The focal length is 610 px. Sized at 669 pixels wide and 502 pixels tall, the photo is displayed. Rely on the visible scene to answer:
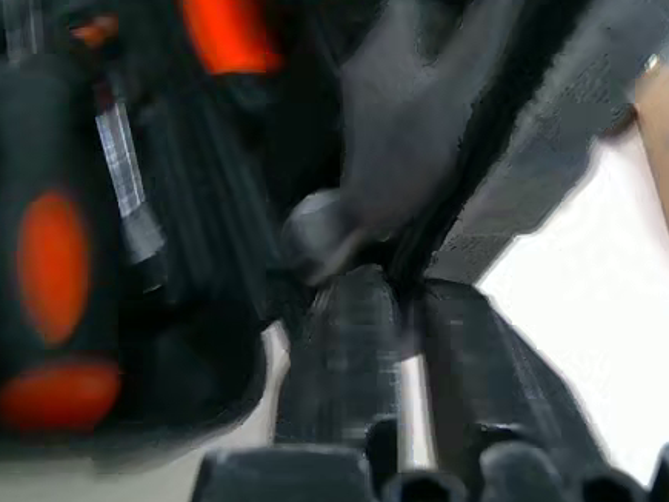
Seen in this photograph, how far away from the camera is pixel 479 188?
0.286 feet

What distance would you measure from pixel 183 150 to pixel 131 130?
1.7 centimetres

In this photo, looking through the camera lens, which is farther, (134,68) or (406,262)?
(134,68)

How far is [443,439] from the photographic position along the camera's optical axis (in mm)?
74

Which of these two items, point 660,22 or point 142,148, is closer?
point 660,22

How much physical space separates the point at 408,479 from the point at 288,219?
77mm

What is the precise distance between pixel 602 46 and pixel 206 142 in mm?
93

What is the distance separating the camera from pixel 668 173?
45.1 cm

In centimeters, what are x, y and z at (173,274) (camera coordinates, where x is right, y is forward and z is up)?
(-3.7, 14.3, -0.6)

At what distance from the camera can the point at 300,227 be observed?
0.120 metres

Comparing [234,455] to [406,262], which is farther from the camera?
[406,262]

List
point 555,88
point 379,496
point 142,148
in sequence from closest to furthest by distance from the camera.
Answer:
point 379,496, point 555,88, point 142,148

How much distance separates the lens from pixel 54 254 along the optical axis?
129mm

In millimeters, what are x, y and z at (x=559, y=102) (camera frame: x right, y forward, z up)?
(31, 85, 21)

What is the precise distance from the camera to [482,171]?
8.6cm

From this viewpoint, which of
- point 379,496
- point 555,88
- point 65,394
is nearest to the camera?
point 379,496

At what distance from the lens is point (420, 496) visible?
0.062 meters

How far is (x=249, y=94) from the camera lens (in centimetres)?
14.5

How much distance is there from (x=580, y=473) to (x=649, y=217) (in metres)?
0.422

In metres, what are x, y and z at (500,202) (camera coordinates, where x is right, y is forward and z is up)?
(0.025, 0.090, 0.007)

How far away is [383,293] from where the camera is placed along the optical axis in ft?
0.296
